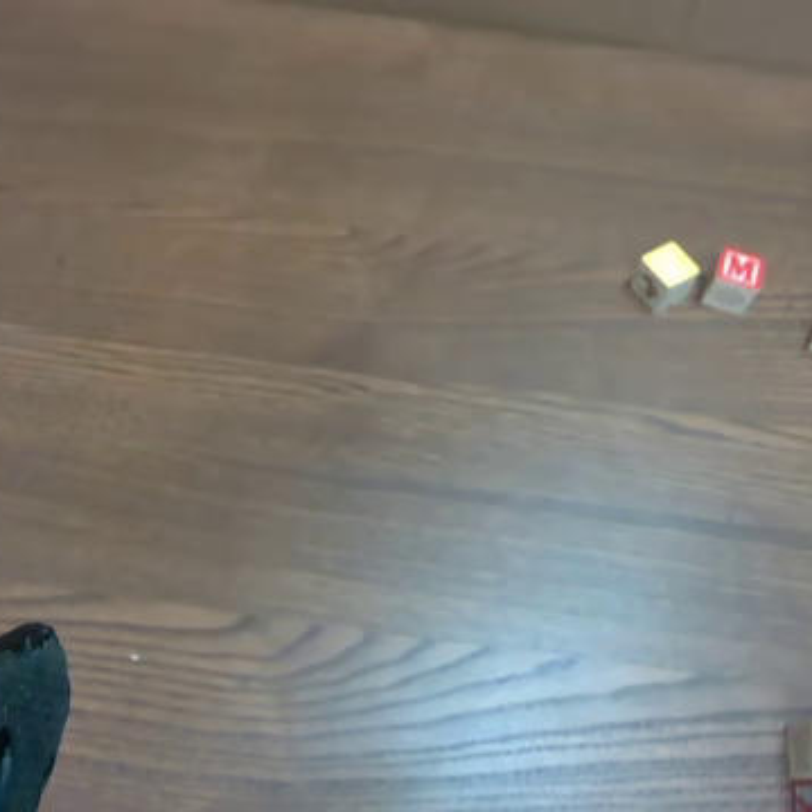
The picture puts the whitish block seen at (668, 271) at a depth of 49.3 cm.
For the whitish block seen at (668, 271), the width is 4.0 cm.
